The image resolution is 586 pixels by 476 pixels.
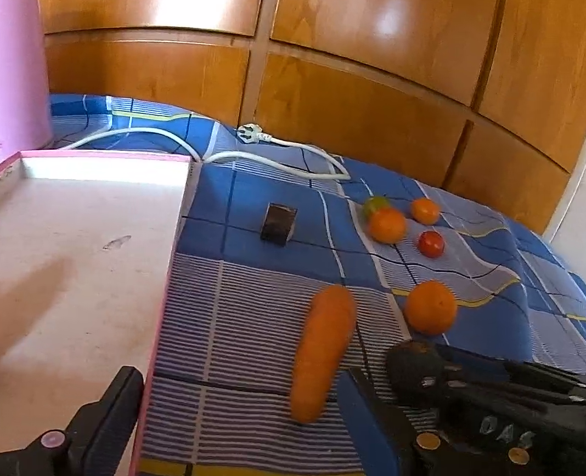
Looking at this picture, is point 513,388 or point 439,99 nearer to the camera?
point 513,388

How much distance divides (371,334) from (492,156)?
0.556 metres

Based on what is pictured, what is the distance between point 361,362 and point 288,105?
41.8cm

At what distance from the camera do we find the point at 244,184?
12.99 inches

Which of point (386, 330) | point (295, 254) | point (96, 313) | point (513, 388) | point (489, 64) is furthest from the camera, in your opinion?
point (489, 64)

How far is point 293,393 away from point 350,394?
48 mm

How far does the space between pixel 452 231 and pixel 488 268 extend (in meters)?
0.081

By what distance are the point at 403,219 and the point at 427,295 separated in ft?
0.408

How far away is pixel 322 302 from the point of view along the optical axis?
0.619ft

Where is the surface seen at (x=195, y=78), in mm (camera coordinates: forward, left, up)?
(450, 135, 244)

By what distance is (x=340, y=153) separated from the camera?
0.548m

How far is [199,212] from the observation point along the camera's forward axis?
28.2 cm

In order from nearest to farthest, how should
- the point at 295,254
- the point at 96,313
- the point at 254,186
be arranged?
the point at 96,313, the point at 295,254, the point at 254,186

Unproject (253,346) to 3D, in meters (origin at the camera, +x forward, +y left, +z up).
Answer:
(0.174, 0.021, -0.059)

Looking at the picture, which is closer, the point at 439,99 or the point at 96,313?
the point at 96,313

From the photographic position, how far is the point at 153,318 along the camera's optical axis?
0.539ft

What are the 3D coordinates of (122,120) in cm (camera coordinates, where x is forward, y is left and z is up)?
(43.3, 24.3, 18.3)

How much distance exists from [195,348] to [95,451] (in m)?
0.104

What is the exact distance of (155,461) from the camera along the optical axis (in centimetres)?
10.3

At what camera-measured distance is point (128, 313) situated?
162mm

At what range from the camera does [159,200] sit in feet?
0.879

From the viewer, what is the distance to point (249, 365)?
6.38 inches

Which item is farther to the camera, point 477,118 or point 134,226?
point 477,118
